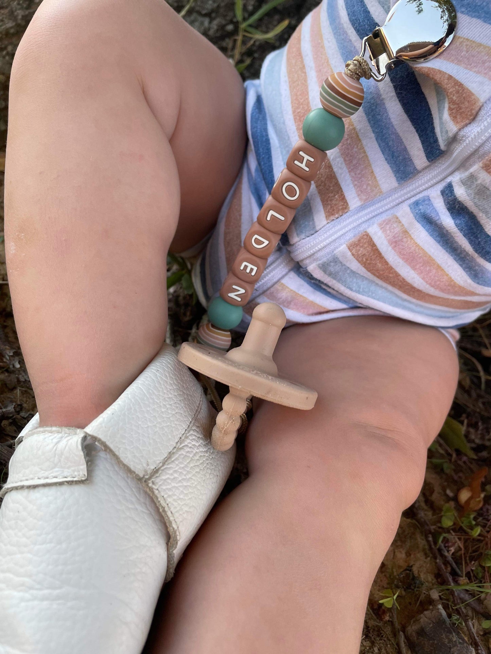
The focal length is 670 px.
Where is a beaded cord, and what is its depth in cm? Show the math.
Position in the image: (285, 199)
Opposite edges: (207, 344), (360, 56)
Size in pixels = sqrt((360 - 207)**2 + (344 - 56)**2) = 326 px
Physical size ~ 11.7 cm
Distance from the camera = focal length * physical size / size in pixels = 670 * 11.7 / 326 = 24.0 cm
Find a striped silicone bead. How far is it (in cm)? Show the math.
Position in the image: (342, 95)
Opposite edges: (330, 75), (352, 114)
Size in pixels = sqrt((352 - 330)**2 + (114 - 75)**2) = 45 px
Physical size ~ 1.6 cm
Distance from the camera = focal length * physical size / size in pixels = 670 * 1.6 / 45 = 23.8 cm
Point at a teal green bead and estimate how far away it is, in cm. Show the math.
Position in the image: (322, 129)
Opposite edges: (305, 117), (340, 142)
Size in pixels = sqrt((340 - 305)**2 + (142 - 117)**2) = 43 px
Physical size ~ 1.5 cm
Distance from the camera = focal length * physical size / size in pixels = 670 * 1.5 / 43 = 23.4 cm
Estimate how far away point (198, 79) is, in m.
0.27
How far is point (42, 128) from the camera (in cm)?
22.0
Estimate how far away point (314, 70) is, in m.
0.27
